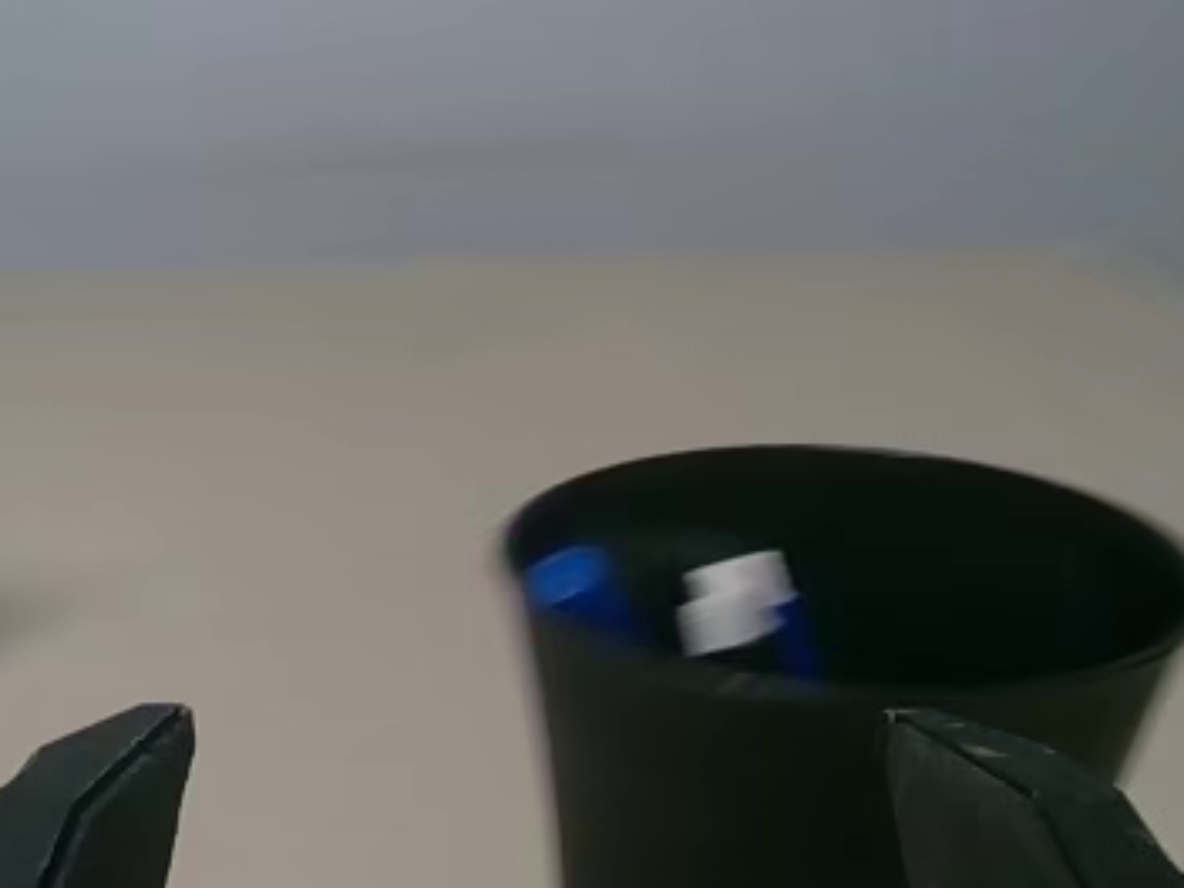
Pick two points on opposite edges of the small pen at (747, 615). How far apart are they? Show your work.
Physical size ≈ 1.9 cm
Edge pixels: (677, 615), (805, 615)
Apparent size = 805 − 677 = 128 px
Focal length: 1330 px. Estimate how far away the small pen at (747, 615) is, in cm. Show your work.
Distance = focal length × physical size ÷ apparent size = 1330 × 1.9 ÷ 128 = 19.7 cm
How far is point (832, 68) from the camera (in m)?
1.215
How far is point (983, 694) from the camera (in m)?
0.136
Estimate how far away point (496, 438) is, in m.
0.599
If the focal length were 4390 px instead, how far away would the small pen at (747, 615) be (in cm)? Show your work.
Distance = focal length × physical size ÷ apparent size = 4390 × 1.9 ÷ 128 = 65.2 cm
